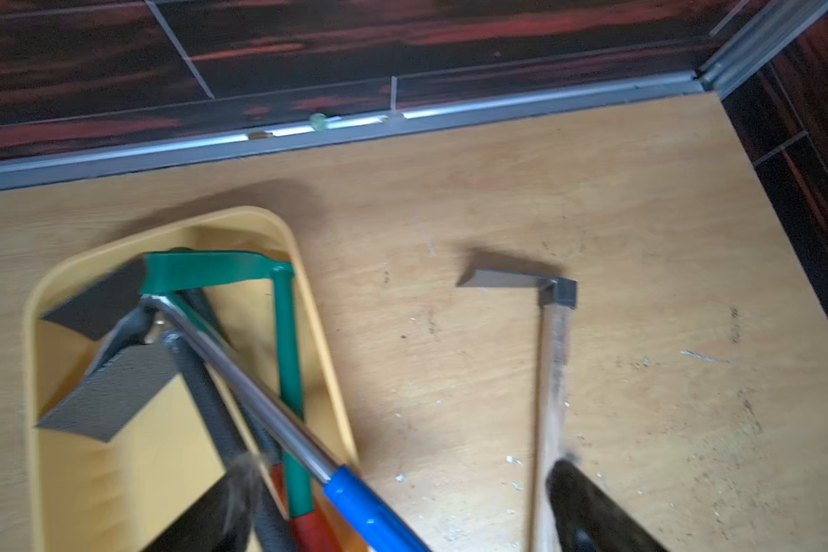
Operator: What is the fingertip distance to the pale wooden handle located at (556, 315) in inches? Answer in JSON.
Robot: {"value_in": 12.5}
